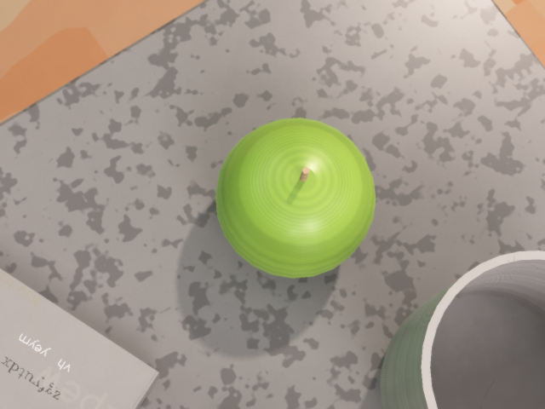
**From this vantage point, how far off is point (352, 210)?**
39 cm.

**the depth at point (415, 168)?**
45 cm.

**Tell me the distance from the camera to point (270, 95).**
45 cm.

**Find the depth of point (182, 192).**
44 cm.

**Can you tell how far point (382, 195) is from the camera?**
45 cm.

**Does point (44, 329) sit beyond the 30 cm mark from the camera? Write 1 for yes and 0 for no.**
1

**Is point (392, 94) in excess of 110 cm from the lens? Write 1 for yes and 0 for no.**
0

